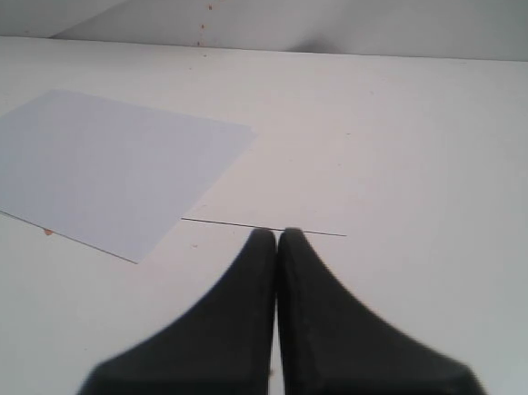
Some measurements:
Should the hand be moved left or right to match up with the paper located at [102, 172]?
That's left.
how far ahead along the gripper direction is the paper located at [102, 172]
Report lengths in m.
About 0.311 m, forward only.
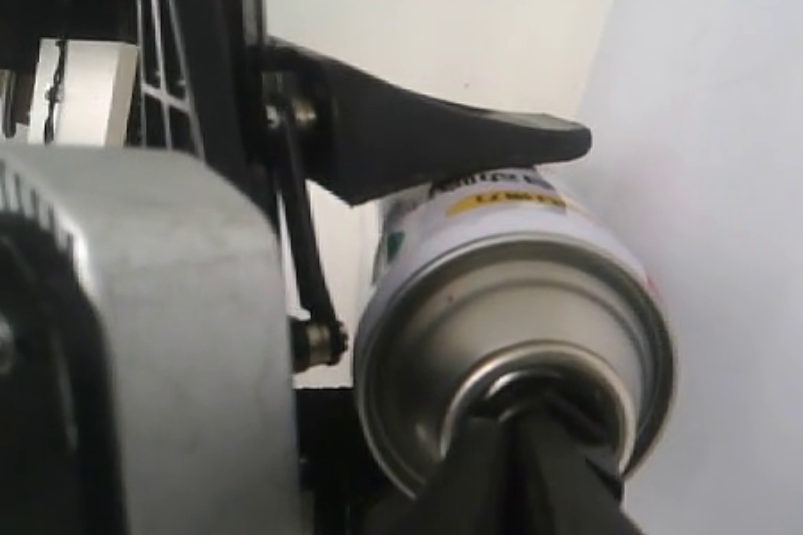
how far ahead along the gripper direction is the can located at [509, 305]
Report lengths in m.
About 0.031 m, forward only.
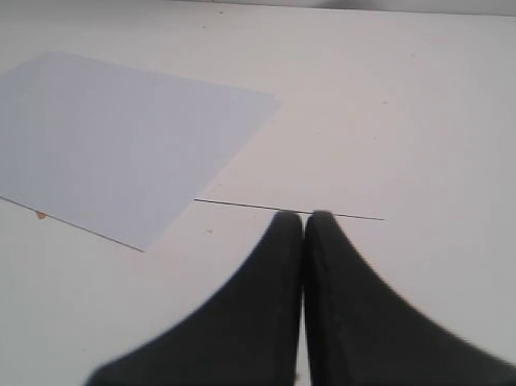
how far ahead along the gripper direction is the paper located at [102, 146]
Report lengths in m.
About 0.312 m, forward only.
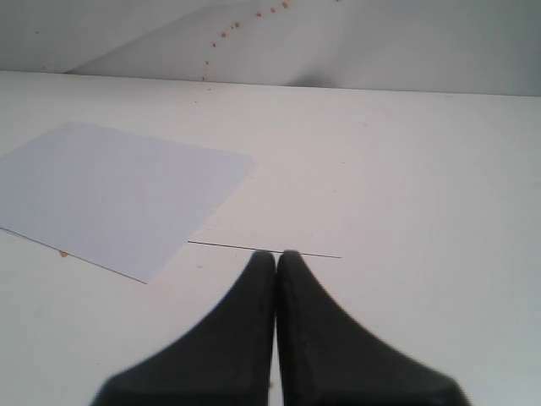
how far ahead along the gripper direction is the paper located at [113, 198]
Report lengths in m.
About 0.312 m, forward only.
